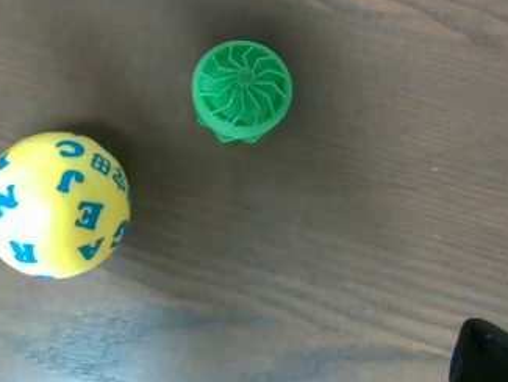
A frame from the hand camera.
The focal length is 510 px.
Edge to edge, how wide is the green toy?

50 mm

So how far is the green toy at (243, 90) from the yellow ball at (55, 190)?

107 mm

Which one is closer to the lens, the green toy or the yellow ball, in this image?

the yellow ball

